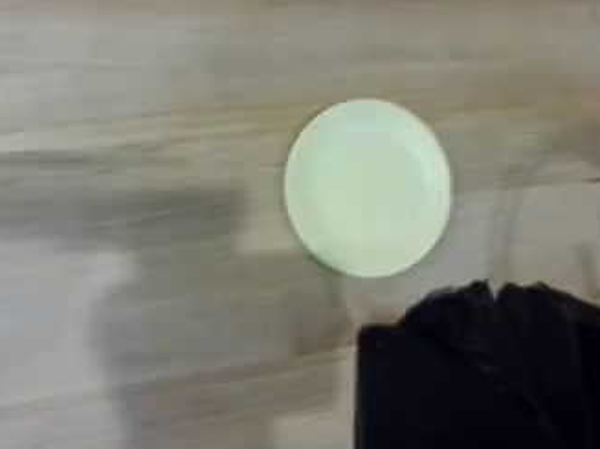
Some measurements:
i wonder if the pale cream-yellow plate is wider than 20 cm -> No.
